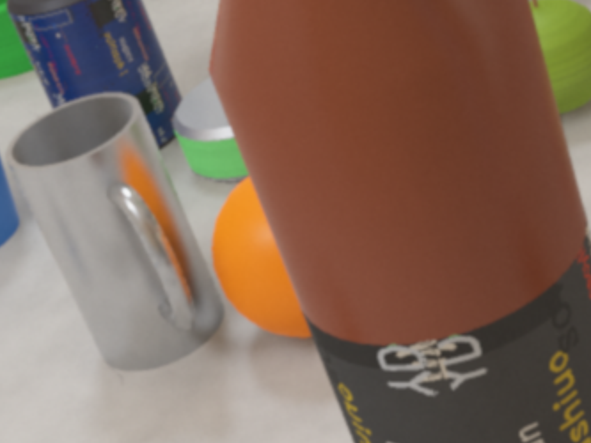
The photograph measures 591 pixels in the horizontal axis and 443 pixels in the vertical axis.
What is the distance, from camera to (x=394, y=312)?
0.432 meters

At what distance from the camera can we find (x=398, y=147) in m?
0.404

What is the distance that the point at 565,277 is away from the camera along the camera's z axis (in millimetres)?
443

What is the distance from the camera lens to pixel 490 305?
431mm

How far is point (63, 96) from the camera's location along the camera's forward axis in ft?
3.059

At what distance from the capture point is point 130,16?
921mm

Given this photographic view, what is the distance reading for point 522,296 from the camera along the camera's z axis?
0.434 m
